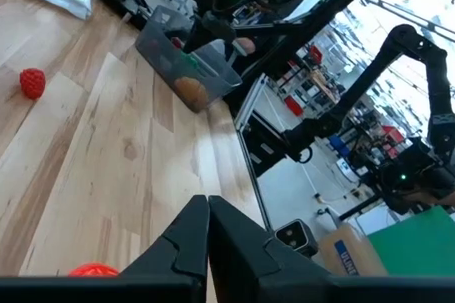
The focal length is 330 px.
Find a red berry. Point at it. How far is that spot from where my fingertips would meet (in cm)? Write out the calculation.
Where the fingertips would meet: at (213, 212), depth ≈ 11.0 cm
Red berry: at (31, 77), depth ≈ 30.0 cm
Ahead = object depth - fingertip depth = 30.0 - 11.0 = 19.0 cm
Right of the fingertips ≈ -15.1 cm
Down from the fingertips ≈ -9.2 cm
Straight-line distance = sqrt(ahead^2 + right^2 + down^2) = sqrt(19.0^2 + (-15.1)^2 + (-9.2)^2) = 26.0 cm
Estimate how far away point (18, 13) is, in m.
0.39
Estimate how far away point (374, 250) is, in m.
2.87
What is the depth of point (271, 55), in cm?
74.2
